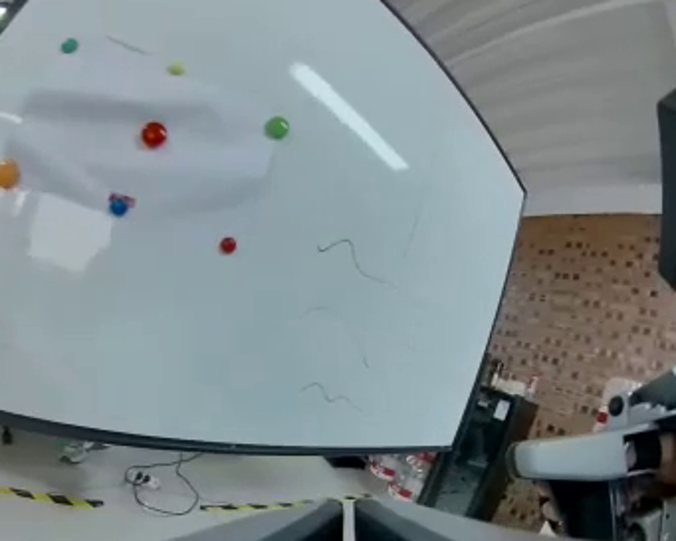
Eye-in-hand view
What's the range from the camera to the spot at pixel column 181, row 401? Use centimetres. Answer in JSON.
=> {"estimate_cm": 39.3}
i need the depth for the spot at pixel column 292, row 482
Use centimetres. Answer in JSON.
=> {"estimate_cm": 185.0}
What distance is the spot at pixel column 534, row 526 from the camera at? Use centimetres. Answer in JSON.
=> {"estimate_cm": 132.3}
